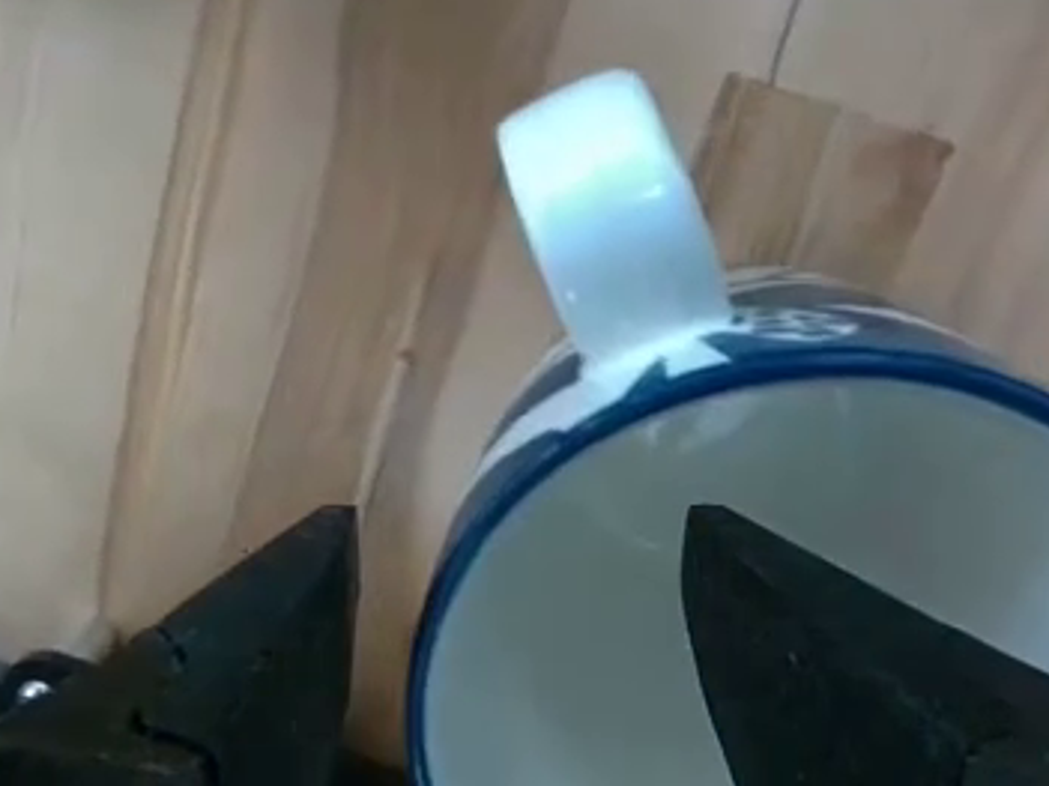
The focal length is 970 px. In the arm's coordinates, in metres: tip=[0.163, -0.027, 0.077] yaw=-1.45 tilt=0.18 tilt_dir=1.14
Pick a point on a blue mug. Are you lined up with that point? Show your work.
Blue mug: at (1008, 473)
Where the gripper would land: (565, 366)
Error right in the image ≈ 0.053 m
Error up in the image ≈ 0.008 m (as if seen from straight overhead; perspective puts the point's pixel below the landing spot)
Image right, in the arm's axes = (cos(yaw), sin(yaw)) = (cos(-1.45), sin(-1.45)) = (0.121, -0.993)
Image up, in the arm's axes = (-sin(yaw), cos(yaw)) = (0.993, 0.121)
Move = error right × image right + error up × image up = 0.053 × (0.121, -0.993) + 0.008 × (0.993, 0.121) = (0.014, -0.052) m
Goal = tip + move = (0.163, -0.027) + (0.014, -0.052) = (0.177, -0.079) m
Distance to move = √(0.014² + (-0.052)²) = 0.054 m
Lined up (within 0.02 m)? 0.054 ≥ 0.02, so no
